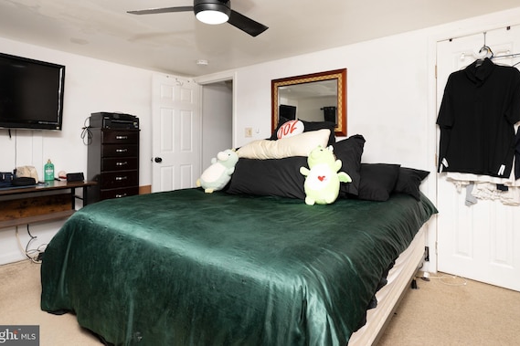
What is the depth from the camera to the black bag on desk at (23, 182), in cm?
270.5
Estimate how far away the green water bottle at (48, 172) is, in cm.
311.7
